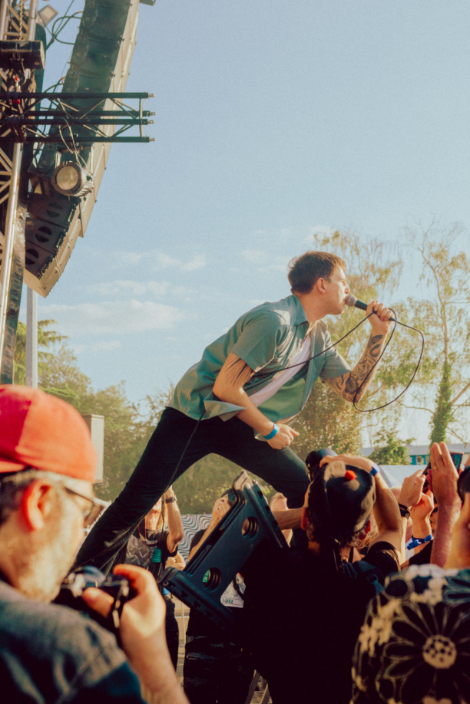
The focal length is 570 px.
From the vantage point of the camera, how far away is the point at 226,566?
65.6 inches

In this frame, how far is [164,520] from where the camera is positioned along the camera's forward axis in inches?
205

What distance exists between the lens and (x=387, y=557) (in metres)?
1.79

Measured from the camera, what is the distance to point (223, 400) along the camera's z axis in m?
2.89

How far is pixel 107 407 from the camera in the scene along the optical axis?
35977mm

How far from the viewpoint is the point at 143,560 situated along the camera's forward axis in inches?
206

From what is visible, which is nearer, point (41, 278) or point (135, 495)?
point (135, 495)

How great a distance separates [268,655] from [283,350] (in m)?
1.66

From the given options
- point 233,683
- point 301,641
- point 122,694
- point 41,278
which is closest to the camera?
point 122,694

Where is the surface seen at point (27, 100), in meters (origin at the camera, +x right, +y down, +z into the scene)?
(-2.79, -3.39, 7.67)

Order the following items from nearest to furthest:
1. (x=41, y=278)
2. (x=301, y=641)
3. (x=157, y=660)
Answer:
(x=157, y=660)
(x=301, y=641)
(x=41, y=278)

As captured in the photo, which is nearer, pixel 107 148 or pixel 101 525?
pixel 101 525

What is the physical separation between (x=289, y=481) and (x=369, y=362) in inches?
37.2

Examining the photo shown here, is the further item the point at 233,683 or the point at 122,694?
the point at 233,683

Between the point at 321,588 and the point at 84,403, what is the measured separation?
35833mm

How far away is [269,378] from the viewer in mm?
3100

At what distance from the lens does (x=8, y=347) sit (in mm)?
7576

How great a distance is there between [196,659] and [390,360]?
1898 cm

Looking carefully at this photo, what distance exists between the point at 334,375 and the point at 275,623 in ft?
6.98

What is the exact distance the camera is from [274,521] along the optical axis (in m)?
1.75

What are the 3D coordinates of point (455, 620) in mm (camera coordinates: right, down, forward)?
(415, 508, 1092)

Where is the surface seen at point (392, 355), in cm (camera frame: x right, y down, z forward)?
(565, 12, 2058)

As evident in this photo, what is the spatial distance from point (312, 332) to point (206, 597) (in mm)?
2000
